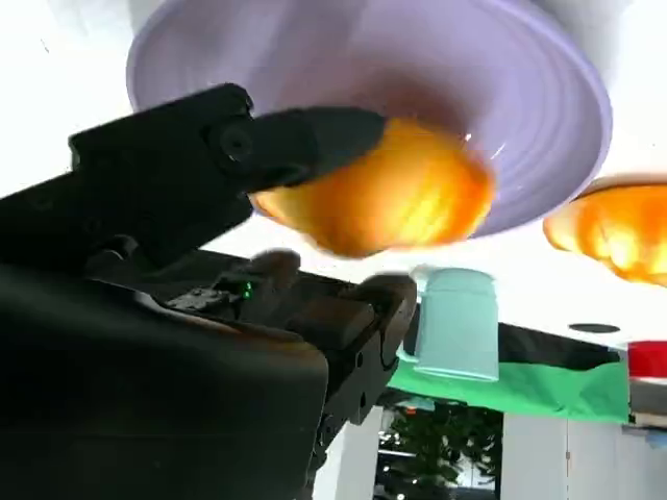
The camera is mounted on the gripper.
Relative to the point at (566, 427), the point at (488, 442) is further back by 184 centimeters.
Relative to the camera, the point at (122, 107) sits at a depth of 22 centimeters.
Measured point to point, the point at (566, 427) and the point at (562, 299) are 226 centimeters apart.
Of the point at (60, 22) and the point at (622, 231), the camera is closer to the point at (60, 22).
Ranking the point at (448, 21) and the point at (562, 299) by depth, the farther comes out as the point at (562, 299).
